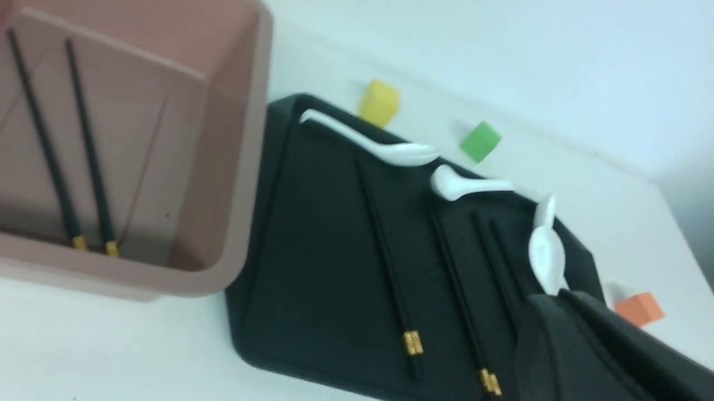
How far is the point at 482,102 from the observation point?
74.2cm

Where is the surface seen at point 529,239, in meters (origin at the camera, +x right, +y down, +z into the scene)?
(0.207, 0.039, 0.612)

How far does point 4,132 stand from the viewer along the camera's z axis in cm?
35.5

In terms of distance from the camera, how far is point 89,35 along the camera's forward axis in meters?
0.440

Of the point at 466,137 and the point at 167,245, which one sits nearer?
the point at 167,245

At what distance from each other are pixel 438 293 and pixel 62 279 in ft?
1.042

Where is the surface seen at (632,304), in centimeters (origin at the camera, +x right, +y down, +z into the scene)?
(34.1, 12.3, 63.1)

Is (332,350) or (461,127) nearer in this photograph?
(332,350)

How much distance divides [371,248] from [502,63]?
36.6 cm

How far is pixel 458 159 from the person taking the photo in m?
0.644

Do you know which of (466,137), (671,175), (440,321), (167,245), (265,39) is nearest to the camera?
(167,245)

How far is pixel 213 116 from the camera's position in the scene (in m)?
0.436

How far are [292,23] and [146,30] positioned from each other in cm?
21.0

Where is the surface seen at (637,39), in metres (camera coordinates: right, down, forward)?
(0.369, -0.222, 0.672)

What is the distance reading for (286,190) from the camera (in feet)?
1.511

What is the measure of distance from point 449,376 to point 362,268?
0.394ft

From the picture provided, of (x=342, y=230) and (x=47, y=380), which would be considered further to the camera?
(x=342, y=230)

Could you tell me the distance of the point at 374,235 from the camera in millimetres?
489

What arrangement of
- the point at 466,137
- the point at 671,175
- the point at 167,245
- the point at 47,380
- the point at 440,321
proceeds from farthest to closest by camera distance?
the point at 671,175
the point at 466,137
the point at 440,321
the point at 167,245
the point at 47,380

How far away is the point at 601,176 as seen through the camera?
2.762 feet

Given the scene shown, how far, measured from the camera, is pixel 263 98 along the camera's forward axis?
381mm

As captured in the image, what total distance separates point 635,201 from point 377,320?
623mm

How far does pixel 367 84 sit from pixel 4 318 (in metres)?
0.454
